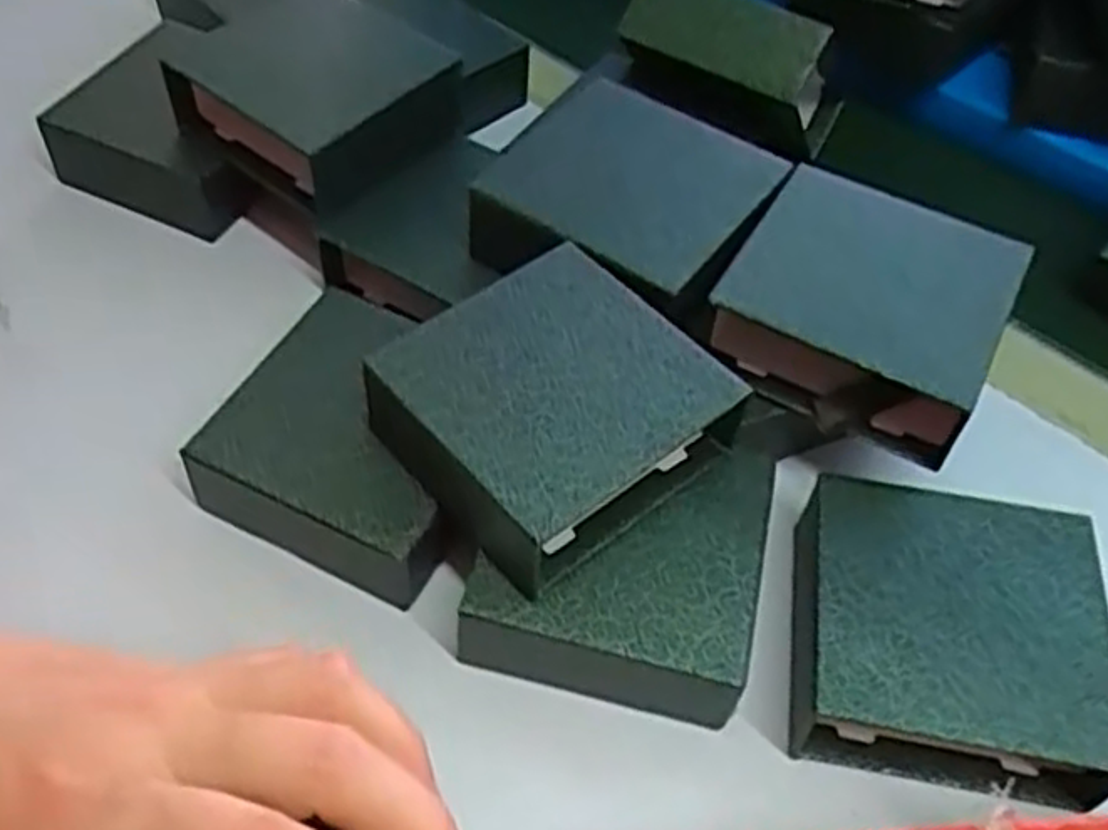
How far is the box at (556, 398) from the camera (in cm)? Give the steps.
Edge pixels: (439, 506), (657, 310)
Actual size ≈ 9.8 cm
Apparent size = √((657 - 439)² + (506 - 310)²) = 293 px
Focal length ≈ 1030 px
Depth = focal length · actual size / apparent size = 1030 · 9.8 / 293 = 34.5 cm
